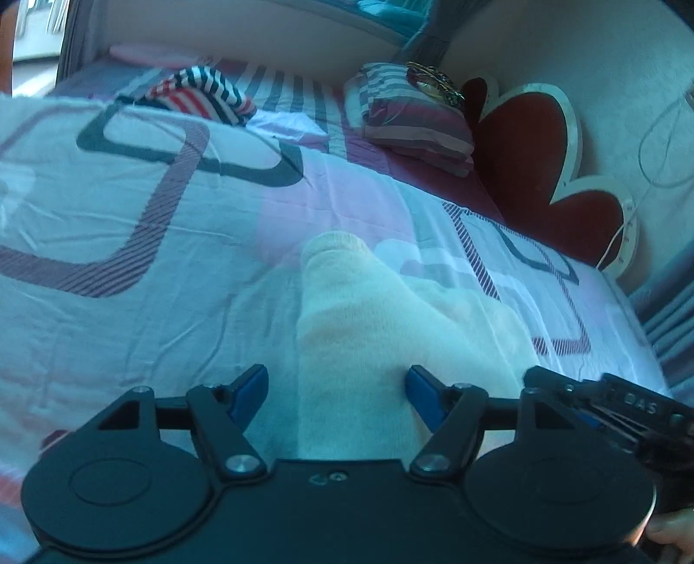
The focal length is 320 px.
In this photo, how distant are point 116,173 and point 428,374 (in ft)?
0.942

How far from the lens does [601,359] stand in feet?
1.268

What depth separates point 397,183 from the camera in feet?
1.325

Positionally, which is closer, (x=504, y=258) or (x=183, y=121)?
(x=183, y=121)

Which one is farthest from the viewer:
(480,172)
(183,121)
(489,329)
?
(480,172)

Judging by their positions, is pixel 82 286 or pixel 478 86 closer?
pixel 82 286

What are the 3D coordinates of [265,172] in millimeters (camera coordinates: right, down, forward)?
(-74, -122, 300)

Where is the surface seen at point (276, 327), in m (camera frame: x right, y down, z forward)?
(-0.040, 0.021, 0.204)

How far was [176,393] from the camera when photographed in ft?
0.502

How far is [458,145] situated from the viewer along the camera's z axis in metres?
1.155

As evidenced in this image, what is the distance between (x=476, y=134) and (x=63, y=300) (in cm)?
174.9

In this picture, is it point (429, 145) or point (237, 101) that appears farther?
point (429, 145)

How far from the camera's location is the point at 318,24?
126.9cm

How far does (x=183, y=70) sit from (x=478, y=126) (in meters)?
1.402

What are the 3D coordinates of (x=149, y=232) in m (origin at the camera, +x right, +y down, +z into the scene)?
(-0.139, -0.045, 0.205)

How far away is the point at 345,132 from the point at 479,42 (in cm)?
117.2

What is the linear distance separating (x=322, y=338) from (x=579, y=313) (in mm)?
493

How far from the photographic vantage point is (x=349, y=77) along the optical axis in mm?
1522

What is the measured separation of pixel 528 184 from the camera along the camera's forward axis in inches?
43.98

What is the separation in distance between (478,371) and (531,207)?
1210mm

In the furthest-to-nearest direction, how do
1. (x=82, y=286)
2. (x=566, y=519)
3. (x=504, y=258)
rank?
(x=504, y=258)
(x=82, y=286)
(x=566, y=519)

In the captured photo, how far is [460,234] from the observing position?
15.53 inches

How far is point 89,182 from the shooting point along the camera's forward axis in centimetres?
20.2
